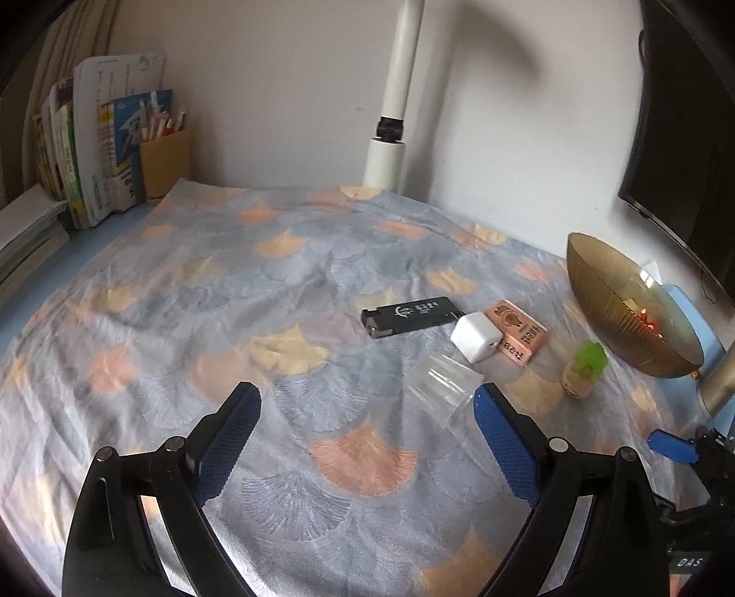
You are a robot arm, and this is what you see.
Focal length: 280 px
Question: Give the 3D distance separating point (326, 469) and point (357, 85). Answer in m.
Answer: 0.44

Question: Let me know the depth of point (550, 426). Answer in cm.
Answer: 16

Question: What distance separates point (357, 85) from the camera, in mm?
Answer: 314

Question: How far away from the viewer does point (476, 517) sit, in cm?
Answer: 11

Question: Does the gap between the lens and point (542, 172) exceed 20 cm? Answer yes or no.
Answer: yes

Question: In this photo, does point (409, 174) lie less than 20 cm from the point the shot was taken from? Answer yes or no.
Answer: no

